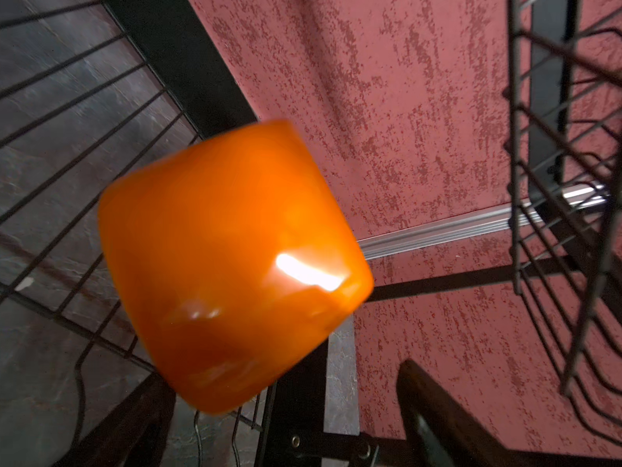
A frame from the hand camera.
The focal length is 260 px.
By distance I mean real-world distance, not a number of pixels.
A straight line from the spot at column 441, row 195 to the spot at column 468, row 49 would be 24.2 centimeters long.
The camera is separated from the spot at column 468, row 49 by 31.8 centimeters.
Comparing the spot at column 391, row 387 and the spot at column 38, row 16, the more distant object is the spot at column 391, row 387.
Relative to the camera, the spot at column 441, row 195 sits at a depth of 51.2 centimeters.
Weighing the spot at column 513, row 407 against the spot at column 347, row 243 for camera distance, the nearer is the spot at column 347, row 243.
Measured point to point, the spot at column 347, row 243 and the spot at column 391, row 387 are 48.2 centimeters apart.
